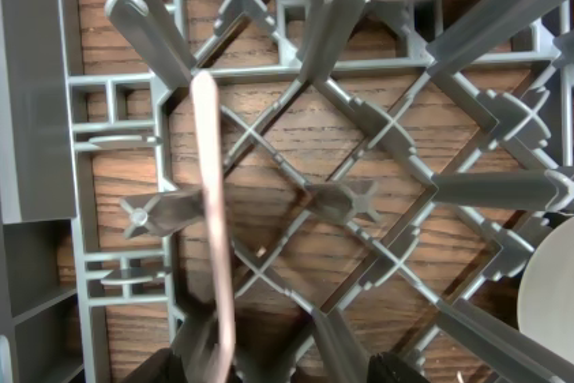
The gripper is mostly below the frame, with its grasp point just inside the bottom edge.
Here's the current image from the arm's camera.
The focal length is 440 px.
TCP correction for the fork handle at (210, 177) ... 2.3cm left, 1.8cm up
fingertip distance (the lattice at (441, 190)) ... 11.0cm
depth reading for the fork handle at (210, 177) ... 15.9cm
